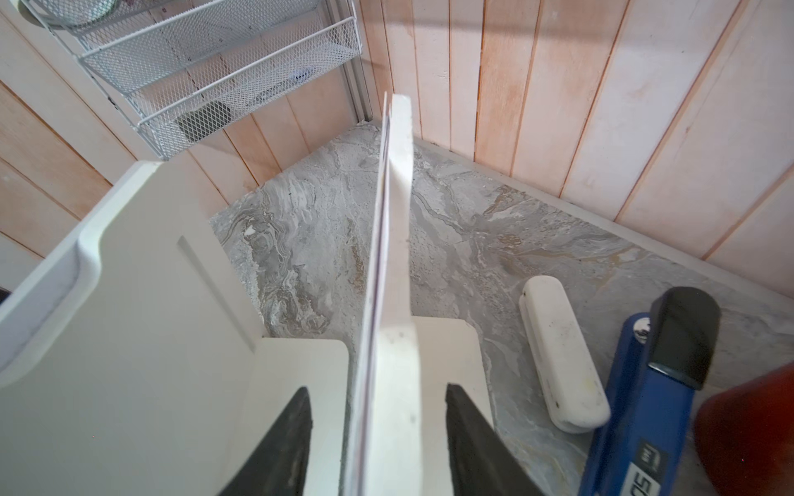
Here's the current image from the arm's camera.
Estimate how much forward motion is left before the fingertips draw level with the blue stapler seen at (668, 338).
Options: 7 cm | 4 cm | 12 cm
Answer:
7 cm
Is the blue stapler sitting left or right of the fingertips?
Options: left | right
Answer:
right
